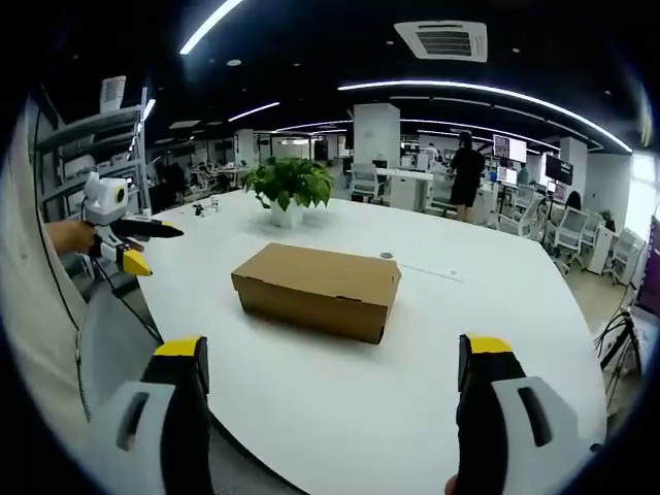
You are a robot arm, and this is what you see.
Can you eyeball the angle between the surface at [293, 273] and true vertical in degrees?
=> 89
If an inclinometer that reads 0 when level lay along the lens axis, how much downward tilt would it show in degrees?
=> 25
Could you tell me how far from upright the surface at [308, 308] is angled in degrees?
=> 2
